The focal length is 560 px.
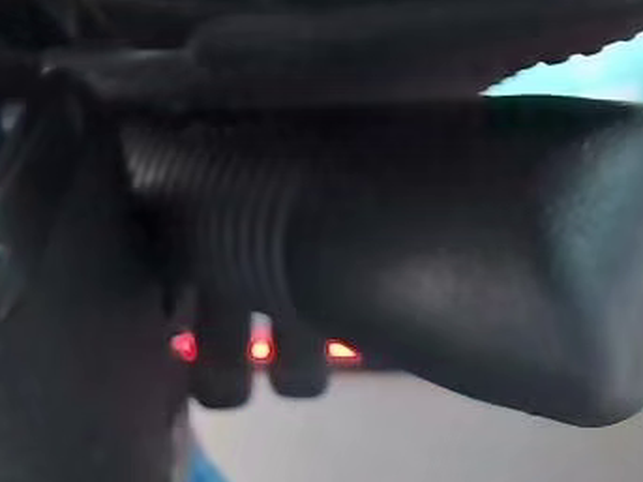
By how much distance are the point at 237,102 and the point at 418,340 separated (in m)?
0.034

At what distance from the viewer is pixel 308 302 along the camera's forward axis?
6.9 cm

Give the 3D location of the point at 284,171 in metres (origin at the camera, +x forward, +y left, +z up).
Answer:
(0.068, 0.005, 0.008)

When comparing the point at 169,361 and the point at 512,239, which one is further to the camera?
the point at 169,361

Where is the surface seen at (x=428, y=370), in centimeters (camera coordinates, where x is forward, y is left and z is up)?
(6.7, -1.2, -1.5)

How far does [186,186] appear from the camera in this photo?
0.070 metres

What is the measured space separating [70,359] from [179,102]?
1.30 inches

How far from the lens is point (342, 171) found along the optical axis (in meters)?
0.066

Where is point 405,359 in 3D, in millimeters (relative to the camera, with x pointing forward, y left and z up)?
(67, -10, -14)

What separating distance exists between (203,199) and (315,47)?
0.074ft

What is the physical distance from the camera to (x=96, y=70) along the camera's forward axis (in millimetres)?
61

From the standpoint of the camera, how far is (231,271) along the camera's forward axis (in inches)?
2.82

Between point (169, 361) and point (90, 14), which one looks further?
point (169, 361)

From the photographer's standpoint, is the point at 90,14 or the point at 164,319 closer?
the point at 90,14

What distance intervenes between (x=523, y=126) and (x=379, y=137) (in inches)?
0.56

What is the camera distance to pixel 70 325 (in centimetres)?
6.0

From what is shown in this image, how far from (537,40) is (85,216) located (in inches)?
1.91

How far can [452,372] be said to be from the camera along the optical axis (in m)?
0.065

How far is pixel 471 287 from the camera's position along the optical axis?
0.060m

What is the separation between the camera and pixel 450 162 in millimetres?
62

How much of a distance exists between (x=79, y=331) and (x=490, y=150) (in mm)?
48
